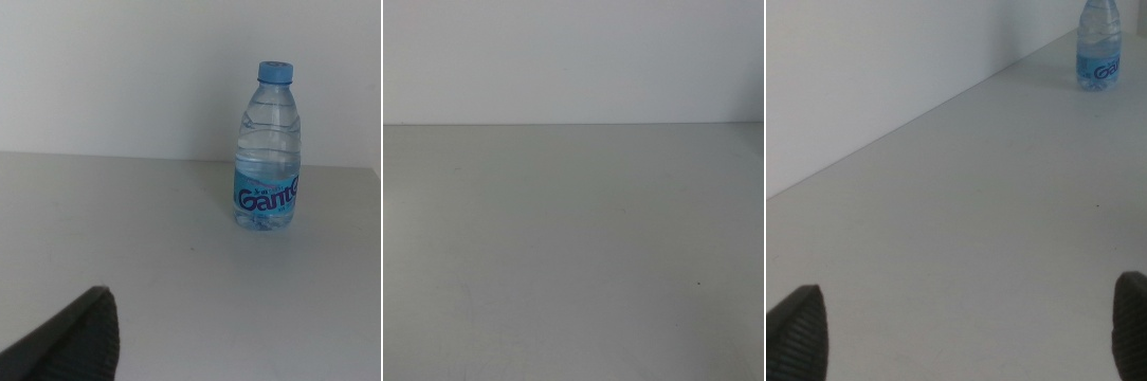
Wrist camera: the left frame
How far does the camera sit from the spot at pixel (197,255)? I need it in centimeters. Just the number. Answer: 46.2
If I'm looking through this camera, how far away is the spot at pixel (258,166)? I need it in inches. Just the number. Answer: 18.6
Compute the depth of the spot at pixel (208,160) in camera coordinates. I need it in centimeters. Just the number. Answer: 66.7
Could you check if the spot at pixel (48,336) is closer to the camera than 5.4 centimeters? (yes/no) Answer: No.
